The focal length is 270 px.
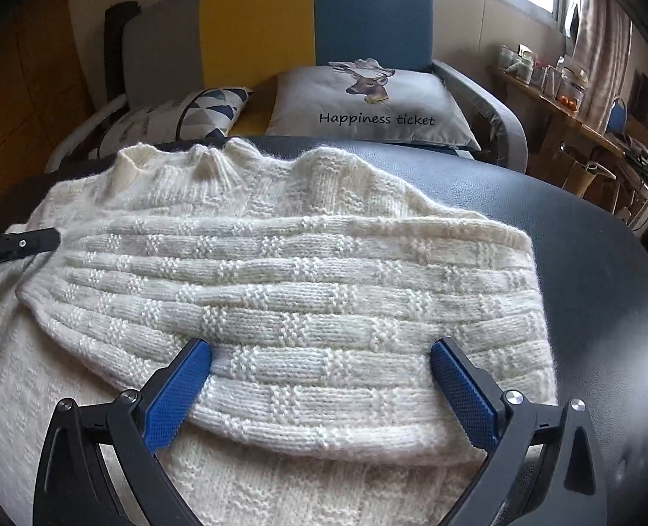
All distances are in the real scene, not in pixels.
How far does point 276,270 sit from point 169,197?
0.371 feet

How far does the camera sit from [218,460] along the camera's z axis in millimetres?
79

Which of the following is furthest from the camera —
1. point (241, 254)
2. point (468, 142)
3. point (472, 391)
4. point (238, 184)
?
point (468, 142)

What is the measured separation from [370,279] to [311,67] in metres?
0.731

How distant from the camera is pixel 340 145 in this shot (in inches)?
9.36

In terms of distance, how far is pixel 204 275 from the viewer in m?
0.126

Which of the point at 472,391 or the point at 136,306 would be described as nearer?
the point at 472,391

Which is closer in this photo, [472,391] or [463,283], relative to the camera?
[472,391]

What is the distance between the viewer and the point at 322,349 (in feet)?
0.342

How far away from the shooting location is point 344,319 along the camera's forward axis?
0.367 ft

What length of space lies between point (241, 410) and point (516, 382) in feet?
0.387

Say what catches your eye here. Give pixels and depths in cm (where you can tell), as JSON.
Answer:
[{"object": "patterned cushion", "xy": [185, 115], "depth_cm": 53.6}, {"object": "cream knitted sweater", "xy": [280, 201], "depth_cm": 16.7}, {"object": "cluttered wooden shelf", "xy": [561, 98]}, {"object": "black padded table", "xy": [583, 253]}]

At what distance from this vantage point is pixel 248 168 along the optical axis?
18.4cm

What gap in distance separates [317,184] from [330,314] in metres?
0.090

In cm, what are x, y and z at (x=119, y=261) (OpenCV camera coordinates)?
(-12.6, -0.1, 12.9)

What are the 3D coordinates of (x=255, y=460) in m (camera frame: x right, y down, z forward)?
(-0.027, 0.077, 0.081)

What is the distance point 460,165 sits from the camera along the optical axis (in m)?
0.223

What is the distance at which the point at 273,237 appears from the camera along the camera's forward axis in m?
0.140
